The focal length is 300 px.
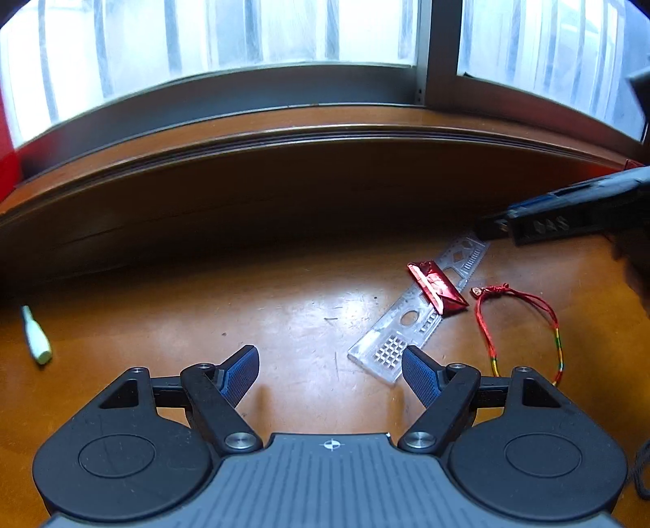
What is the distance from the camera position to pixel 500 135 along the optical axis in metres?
0.257

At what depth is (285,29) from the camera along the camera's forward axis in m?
0.325

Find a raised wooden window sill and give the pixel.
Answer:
(325, 134)

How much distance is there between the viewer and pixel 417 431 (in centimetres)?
6.1

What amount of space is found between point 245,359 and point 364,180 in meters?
0.185

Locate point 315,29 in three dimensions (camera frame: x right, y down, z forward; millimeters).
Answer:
(-24, -356, 333)

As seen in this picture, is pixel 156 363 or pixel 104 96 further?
pixel 104 96

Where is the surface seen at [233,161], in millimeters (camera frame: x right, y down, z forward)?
(-76, -89, 215)

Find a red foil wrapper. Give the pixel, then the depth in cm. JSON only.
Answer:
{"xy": [437, 288], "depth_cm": 22.1}

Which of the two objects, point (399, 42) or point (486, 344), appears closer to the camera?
point (486, 344)

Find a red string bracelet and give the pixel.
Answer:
[520, 325]

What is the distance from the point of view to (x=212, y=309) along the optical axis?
8.39 inches

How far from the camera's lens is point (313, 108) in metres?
0.285

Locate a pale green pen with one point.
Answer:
(37, 335)

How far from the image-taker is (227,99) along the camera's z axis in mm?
296

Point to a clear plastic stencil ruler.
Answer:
(414, 317)

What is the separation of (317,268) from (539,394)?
191 millimetres

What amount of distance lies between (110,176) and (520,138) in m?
0.399

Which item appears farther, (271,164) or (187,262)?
(187,262)

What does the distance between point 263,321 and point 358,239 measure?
0.378ft

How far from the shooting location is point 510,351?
0.184 m

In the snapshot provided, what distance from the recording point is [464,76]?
0.962 ft
